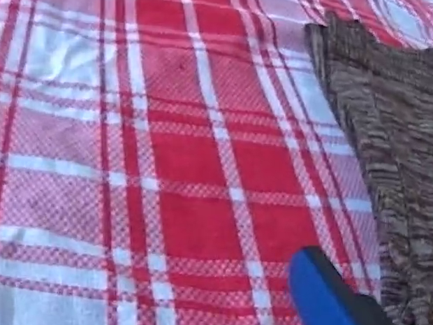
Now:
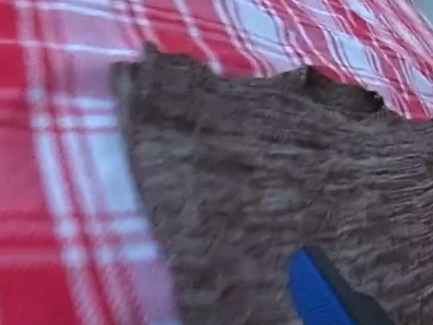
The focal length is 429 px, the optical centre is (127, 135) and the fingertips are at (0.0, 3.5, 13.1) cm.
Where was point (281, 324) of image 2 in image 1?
out of view
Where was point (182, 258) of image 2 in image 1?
[372, 139]
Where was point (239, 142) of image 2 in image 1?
[400, 86]
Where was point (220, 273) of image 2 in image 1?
[397, 156]
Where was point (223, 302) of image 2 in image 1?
[401, 173]
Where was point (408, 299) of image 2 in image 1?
out of view
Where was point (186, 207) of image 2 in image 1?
[370, 111]
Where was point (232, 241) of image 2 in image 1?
[403, 141]
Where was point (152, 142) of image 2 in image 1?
[341, 71]
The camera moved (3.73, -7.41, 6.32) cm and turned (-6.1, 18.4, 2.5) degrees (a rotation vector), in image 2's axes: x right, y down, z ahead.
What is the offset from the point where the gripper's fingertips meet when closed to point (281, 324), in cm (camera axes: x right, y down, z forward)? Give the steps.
Same point in image 1: out of view, so can't triangulate
Estimated depth ≈ 17.5 cm
Right of the camera ≈ 7.1 cm
Down from the camera ≈ 8.7 cm
From the fingertips = (right, down, depth) − fingertips = (7.1, 8.7, 17.5) − (0.0, 3.5, 13.1) = (7.1, 5.2, 4.4) cm
Between the fingers? no
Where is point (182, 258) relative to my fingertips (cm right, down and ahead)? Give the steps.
Same point in image 1: (372, 139)
Lens distortion: large, but it has little effect on this depth
Corrected for the turn = (372, 139) rotated by (6.1, -18.4, -2.5) degrees = (213, 88)
Disparity in y = 88 − 258 = -170 px
Pixels from centre = 88 − 135 = -47 px
Depth = (focal length × move down − pixels from centre × move ahead) / disparity = (429 × (-7.41) − (-47) × 6.32) / (-170) = (-3178.89 − (-297.04)) / (-170) = -2881.85 / (-170) = 17.0 cm
Right of the camera ≈ 2.2 cm
Down from the camera ≈ 5.0 cm
From the fingertips = (right, down, depth) − fingertips = (2.2, 5.0, 17.0) − (0.0, 3.5, 13.1) = (2.2, 1.5, 3.9) cm
Between the fingers? no
